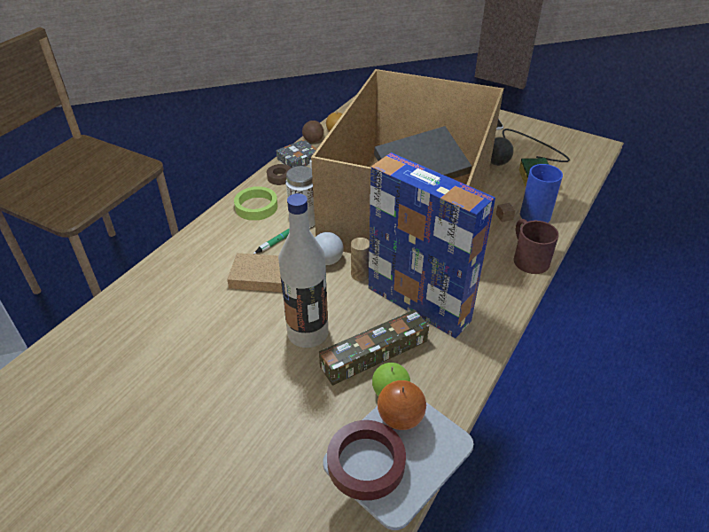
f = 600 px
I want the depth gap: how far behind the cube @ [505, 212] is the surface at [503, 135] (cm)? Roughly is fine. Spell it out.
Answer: Twenty-eight centimetres.
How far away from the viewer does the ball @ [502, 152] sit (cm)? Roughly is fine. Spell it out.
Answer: One hundred forty-six centimetres.
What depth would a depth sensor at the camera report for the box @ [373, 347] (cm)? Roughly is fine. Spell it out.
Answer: One hundred three centimetres.
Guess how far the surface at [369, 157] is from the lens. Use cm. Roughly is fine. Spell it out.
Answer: One hundred fifty-two centimetres.
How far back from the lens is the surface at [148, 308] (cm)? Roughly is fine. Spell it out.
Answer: One hundred fifteen centimetres.
